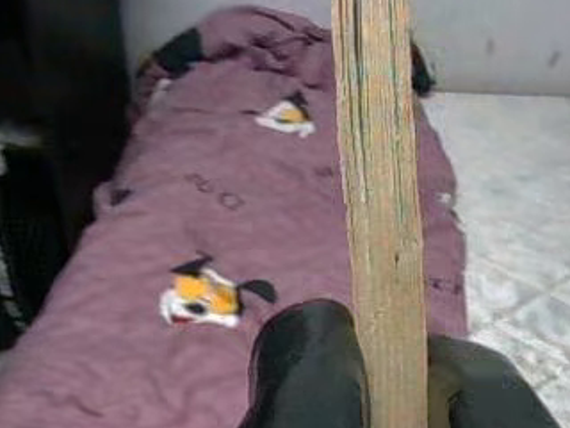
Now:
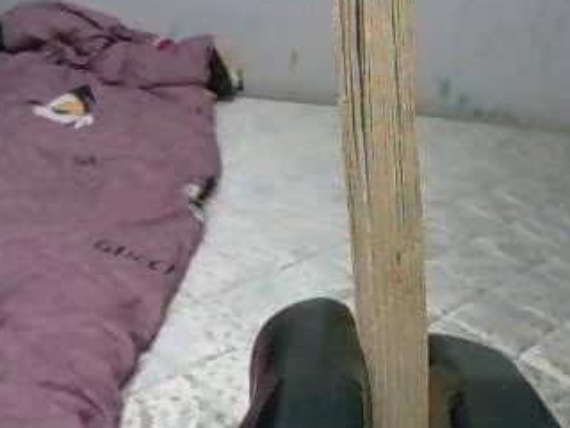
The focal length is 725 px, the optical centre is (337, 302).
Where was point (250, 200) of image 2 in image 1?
[495, 206]
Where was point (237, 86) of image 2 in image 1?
[432, 81]
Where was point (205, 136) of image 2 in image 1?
[431, 138]
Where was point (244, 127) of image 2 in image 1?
[454, 125]
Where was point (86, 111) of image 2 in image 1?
[305, 118]
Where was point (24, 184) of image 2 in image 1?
[273, 201]
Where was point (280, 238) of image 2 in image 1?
[545, 246]
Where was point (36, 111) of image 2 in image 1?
[259, 122]
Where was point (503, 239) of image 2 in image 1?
out of view
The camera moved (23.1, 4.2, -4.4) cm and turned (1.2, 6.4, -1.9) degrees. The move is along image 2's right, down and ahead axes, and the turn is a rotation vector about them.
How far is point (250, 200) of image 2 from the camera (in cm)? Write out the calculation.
In image 1: (495, 206)
Lens distortion: small
Corrected for the turn = (495, 206) rotated by (-1.2, -6.4, 1.9) degrees = (414, 227)
Shift in x = 414 − 250 = 164 px
Pixels from centre = 414 − 337 = 77 px
Depth = (focal length × move right − pixels from centre × move ahead) / shift = (725 × 23.1 − 77 × (-4.4)) / 164 = (16747.5 − (-338.8)) / 164 = 17086.3 / 164 = 104.2 cm
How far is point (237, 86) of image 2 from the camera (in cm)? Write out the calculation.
In image 1: (432, 81)
Lens distortion: small
Corrected for the turn = (432, 81) rotated by (-1.2, -6.4, 1.9) degrees = (357, 101)
Shift in x = 357 − 237 = 120 px
Pixels from centre = 357 − 337 = 20 px
Depth = (focal length × move right − pixels from centre × move ahead) / shift = (725 × 23.1 − 20 × (-4.4)) / 120 = (16747.5 − (-88)) / 120 = 16835.5 / 120 = 140.3 cm
